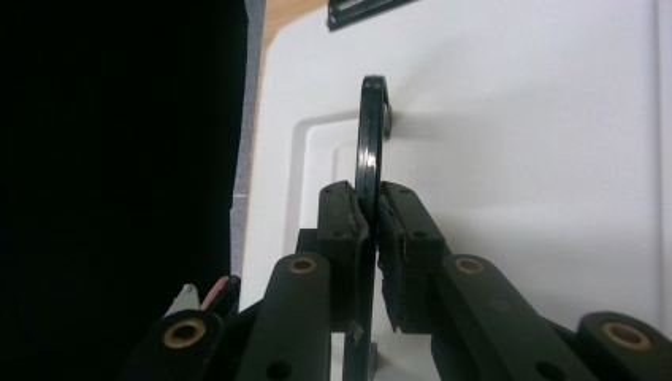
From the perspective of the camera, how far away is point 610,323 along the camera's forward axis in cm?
5.6

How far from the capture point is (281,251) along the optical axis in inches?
8.62

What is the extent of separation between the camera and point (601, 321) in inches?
2.24

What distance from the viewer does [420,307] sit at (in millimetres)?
78
